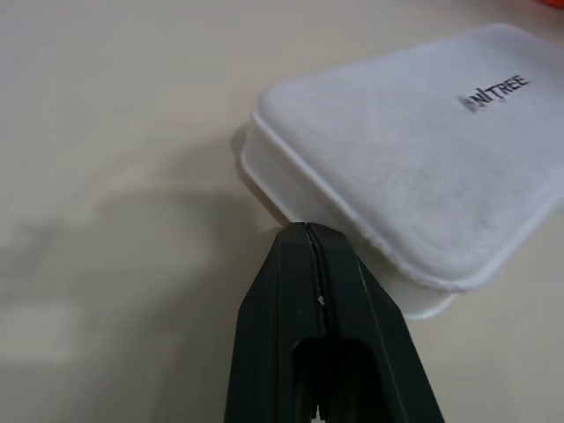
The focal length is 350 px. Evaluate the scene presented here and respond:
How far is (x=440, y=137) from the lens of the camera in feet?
0.358

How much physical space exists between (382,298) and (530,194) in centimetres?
6.7

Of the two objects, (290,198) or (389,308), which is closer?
(389,308)

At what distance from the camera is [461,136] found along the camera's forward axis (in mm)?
112

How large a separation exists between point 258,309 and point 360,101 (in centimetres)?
8.1

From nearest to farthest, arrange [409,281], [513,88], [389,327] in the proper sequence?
[389,327] → [409,281] → [513,88]

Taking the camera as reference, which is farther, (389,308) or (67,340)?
(67,340)

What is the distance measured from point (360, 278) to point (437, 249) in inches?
0.99

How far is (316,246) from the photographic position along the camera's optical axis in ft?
0.244

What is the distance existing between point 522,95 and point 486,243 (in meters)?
0.089

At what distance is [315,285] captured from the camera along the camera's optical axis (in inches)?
2.59

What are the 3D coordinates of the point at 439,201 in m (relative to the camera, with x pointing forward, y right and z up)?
(0.090, 0.041, 0.003)

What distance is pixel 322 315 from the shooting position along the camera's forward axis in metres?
0.061

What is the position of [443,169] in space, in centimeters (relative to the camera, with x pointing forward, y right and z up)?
(9.9, 4.6, 1.2)

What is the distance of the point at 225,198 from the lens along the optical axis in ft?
0.413

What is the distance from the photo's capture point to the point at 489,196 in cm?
9.5

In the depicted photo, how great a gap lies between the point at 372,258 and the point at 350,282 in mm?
23

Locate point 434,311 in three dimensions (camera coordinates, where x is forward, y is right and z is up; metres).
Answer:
(0.111, 0.049, -0.032)

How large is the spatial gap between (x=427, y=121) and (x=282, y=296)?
0.274 feet

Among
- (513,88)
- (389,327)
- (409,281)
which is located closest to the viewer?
(389,327)

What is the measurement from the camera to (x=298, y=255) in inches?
2.83

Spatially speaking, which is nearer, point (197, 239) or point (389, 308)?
point (389, 308)

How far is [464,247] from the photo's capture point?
8.2 cm
